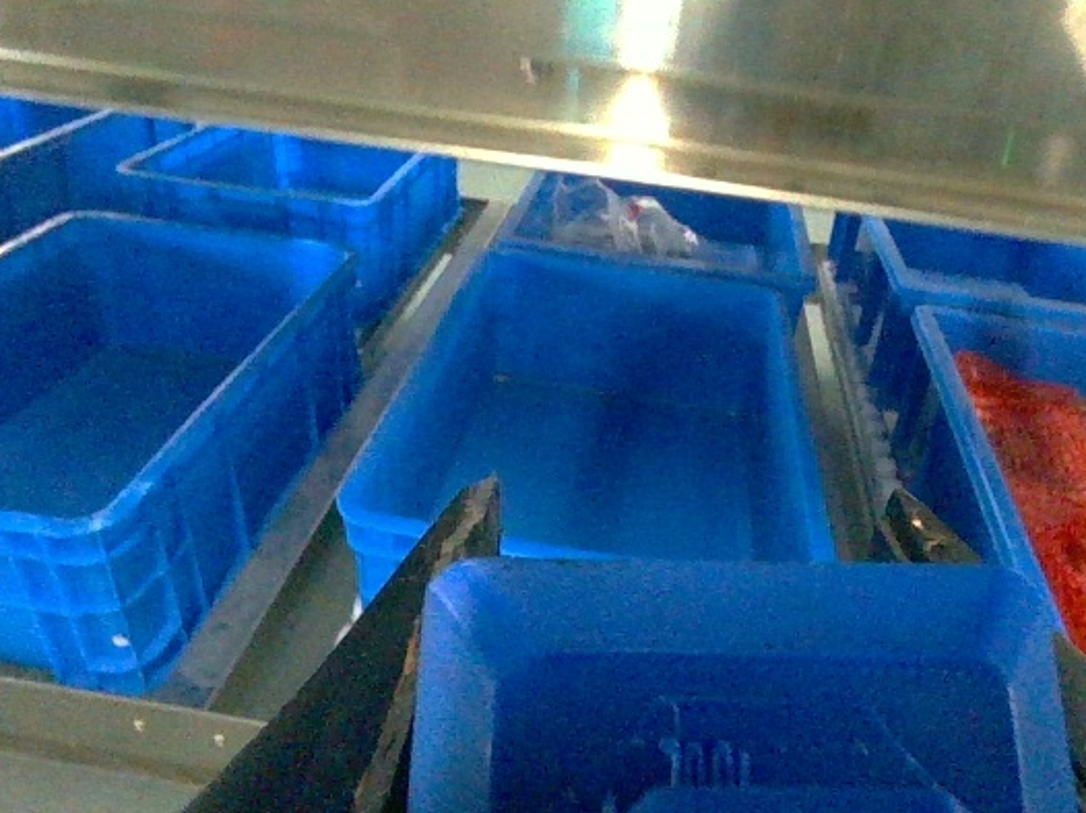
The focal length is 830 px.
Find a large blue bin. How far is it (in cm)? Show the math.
Position in the image: (380, 203)
Edge pixels: (132, 202), (436, 246)
Apparent size = √((436 - 132)² + (246 - 202)²) = 307 px
Physical size ≈ 39.5 cm
Distance = focal length · physical size / apparent size = 830 · 39.5 / 307 = 106.8 cm
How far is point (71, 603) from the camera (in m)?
0.528
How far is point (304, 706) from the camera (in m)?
0.064
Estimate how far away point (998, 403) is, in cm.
83.3
